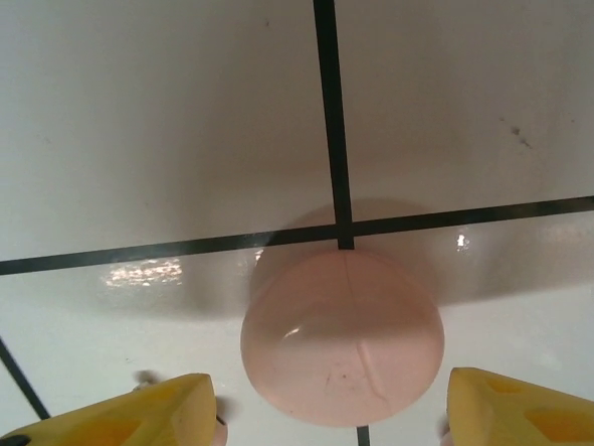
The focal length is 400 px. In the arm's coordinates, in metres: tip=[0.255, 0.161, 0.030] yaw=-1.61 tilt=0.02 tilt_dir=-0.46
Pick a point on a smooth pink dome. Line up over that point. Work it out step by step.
Smooth pink dome: at (342, 337)
Going straight down, the gripper lands at: (330, 387)
Error right in the image ≈ 0.002 m
Error up in the image ≈ 0.014 m
Image right, in the arm's axes = (cos(yaw), sin(yaw)) = (cos(-1.61), sin(-1.61)) = (-0.039, -0.999)
Image up, in the arm's axes = (-sin(yaw), cos(yaw)) = (0.999, -0.039)
Move = error right * image right + error up * image up = 0.002 * (-0.039, -0.999) + 0.014 * (0.999, -0.039) = (0.014, -0.003) m
New position = tip + move = (0.255, 0.161) + (0.014, -0.003) = (0.269, 0.158) m
Distance to move = sqrt(0.014^2 + (-0.003)^2) = 0.014 m
Lined up already (within 0.02 m)? 0.014 < 0.02, so yes
